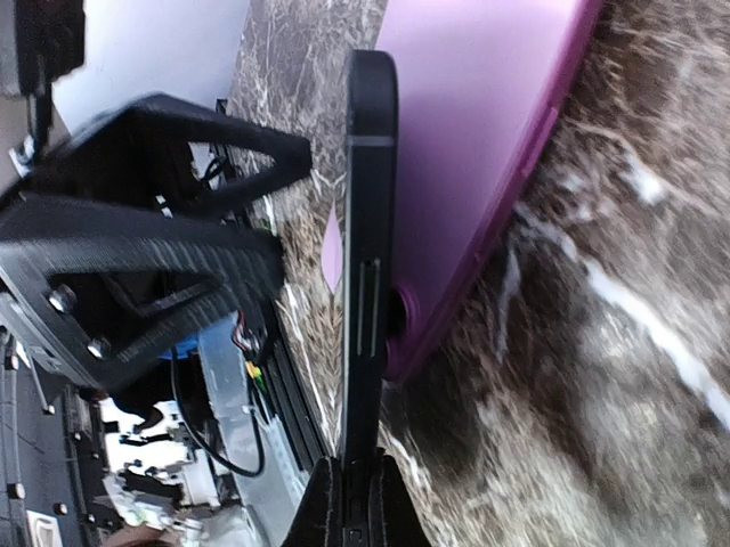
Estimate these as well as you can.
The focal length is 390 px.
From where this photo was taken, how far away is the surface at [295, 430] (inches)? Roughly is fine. approximately 11 in
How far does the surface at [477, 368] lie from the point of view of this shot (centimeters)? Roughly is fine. approximately 12 cm
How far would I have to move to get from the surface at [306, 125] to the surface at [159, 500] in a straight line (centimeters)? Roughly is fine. approximately 100 cm
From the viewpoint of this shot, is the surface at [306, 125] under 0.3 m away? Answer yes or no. yes
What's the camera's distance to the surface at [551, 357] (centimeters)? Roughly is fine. approximately 9 cm
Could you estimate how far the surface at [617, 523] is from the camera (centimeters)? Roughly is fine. approximately 7 cm
